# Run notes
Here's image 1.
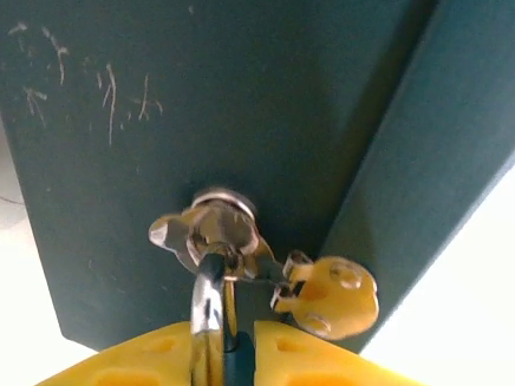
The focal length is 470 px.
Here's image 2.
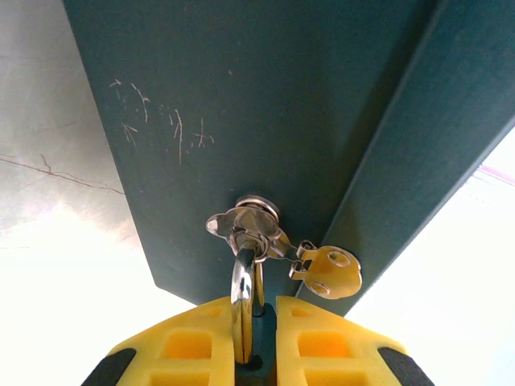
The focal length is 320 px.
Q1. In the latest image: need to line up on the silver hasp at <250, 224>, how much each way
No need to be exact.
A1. 1 mm left, then 30 mm up

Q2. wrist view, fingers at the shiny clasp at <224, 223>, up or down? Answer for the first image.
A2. Up

